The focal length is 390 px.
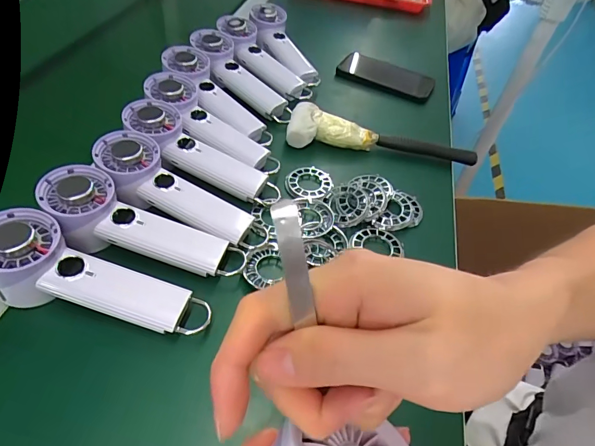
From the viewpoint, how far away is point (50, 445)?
27.8 cm

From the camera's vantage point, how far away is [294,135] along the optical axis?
0.524 meters

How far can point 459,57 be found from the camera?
1.942 meters

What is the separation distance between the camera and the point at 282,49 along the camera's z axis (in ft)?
2.200

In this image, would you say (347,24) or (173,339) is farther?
(347,24)

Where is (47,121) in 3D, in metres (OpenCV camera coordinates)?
(-0.783, -0.318, 1.234)

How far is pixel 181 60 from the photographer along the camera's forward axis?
527mm

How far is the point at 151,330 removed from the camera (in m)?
0.330

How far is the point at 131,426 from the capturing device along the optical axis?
293mm

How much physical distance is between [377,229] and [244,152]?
0.596 ft

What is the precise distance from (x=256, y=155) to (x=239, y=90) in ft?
0.523

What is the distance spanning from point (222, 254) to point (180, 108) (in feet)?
0.670

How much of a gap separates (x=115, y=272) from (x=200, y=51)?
35.3 centimetres

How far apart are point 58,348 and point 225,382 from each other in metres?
0.241

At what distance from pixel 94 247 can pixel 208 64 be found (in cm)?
30.7

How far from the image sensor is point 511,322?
15.2 cm

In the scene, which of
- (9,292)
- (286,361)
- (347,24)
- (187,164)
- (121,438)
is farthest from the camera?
(347,24)

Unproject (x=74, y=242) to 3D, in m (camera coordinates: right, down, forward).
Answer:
(-0.207, 0.018, 0.366)

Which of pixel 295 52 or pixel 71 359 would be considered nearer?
pixel 71 359

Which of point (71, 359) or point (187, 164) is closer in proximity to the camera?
point (71, 359)

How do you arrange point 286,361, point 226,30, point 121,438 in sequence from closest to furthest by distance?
point 286,361 → point 121,438 → point 226,30

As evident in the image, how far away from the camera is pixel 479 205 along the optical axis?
971 millimetres

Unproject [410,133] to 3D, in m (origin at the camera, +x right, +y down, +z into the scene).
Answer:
(0.209, -0.166, 0.727)
